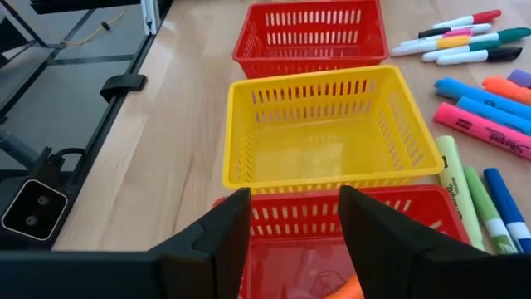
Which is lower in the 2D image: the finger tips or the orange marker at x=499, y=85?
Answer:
The finger tips
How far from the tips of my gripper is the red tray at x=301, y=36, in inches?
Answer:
About 11.5in
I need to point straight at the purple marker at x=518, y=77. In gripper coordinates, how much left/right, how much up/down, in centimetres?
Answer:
24.2cm to the right / 3.0cm up
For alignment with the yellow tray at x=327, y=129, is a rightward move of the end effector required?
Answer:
Yes
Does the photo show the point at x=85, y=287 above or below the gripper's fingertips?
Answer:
Below
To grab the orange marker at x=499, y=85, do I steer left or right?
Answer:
Right
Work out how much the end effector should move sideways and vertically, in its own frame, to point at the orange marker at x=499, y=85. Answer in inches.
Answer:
8.6in to the right / 0.9in up
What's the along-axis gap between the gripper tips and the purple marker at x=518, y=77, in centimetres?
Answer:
About 18.2cm
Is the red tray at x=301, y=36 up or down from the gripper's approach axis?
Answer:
Up
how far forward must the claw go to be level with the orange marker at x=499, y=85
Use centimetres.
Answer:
About 17.5cm
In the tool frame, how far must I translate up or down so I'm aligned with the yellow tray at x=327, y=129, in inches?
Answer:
0.8in down
